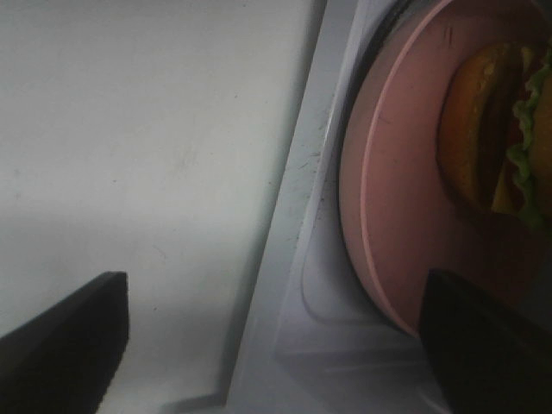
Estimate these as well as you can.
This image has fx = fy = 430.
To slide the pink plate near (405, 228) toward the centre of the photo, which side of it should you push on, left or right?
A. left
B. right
B.
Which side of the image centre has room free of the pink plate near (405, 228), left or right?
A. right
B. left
B.
